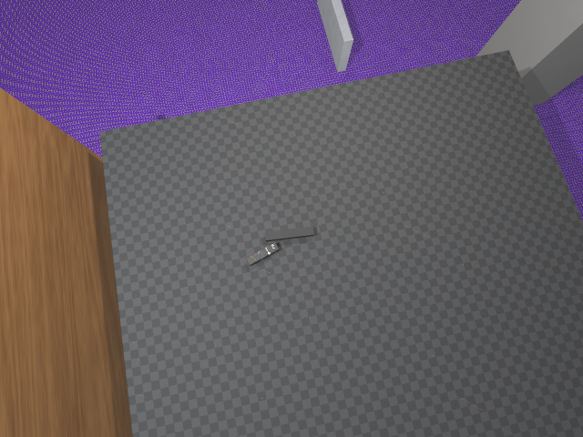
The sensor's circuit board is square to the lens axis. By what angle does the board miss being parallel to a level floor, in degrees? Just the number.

12

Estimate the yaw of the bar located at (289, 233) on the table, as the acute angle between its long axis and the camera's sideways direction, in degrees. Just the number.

7

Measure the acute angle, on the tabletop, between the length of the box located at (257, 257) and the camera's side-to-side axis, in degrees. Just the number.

29

